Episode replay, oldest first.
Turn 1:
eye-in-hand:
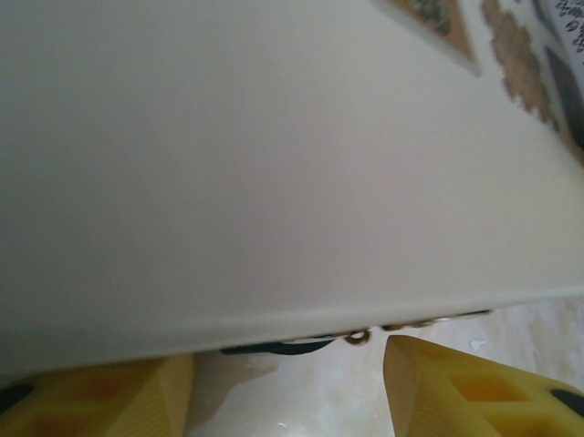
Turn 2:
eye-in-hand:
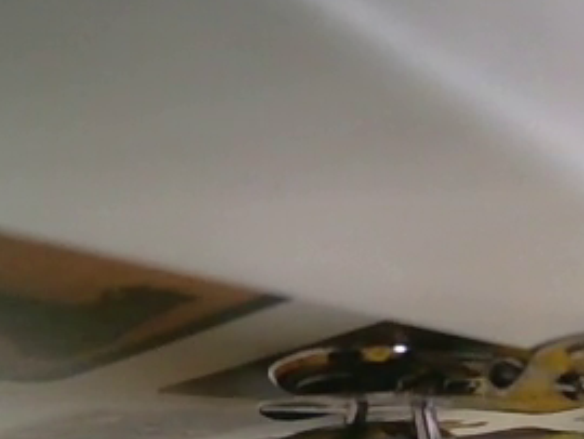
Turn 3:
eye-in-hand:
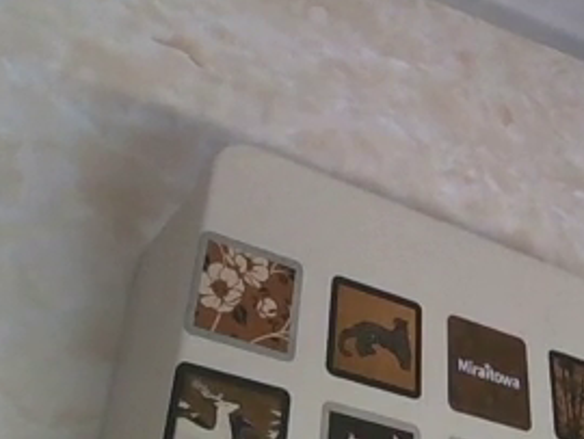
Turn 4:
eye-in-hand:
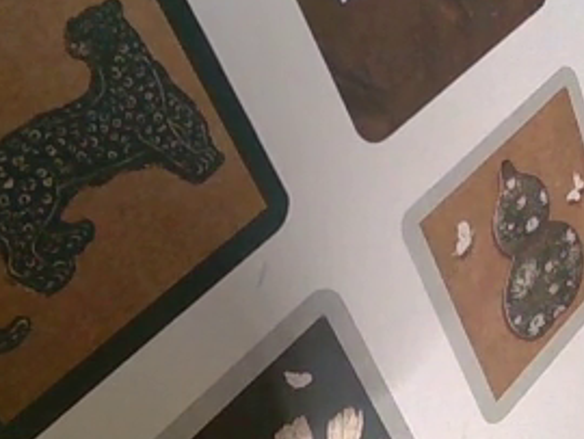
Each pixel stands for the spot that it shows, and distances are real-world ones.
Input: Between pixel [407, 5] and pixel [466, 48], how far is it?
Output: Taking depth into account, pixel [466, 48] and pixel [407, 5] are 12 millimeters apart.
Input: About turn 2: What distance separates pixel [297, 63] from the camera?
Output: From the lens, pixel [297, 63] is about 37 millimeters away.
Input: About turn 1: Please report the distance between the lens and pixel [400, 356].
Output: In camera coordinates, pixel [400, 356] has a depth of 81 millimeters.
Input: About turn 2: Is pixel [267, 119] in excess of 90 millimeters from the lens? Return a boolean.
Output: false
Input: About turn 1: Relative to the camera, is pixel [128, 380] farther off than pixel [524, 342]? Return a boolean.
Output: false
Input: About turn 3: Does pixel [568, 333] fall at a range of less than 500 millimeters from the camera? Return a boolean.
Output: true
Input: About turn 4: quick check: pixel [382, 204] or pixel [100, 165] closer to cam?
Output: Of pixel [382, 204] and pixel [100, 165], the shallower in depth is pixel [100, 165].
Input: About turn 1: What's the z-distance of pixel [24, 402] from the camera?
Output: The distance from the camera to pixel [24, 402] is 60 millimeters.
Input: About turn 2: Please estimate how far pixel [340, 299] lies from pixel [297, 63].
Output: Straight-line distance, pixel [340, 299] to pixel [297, 63]: 24 millimeters.
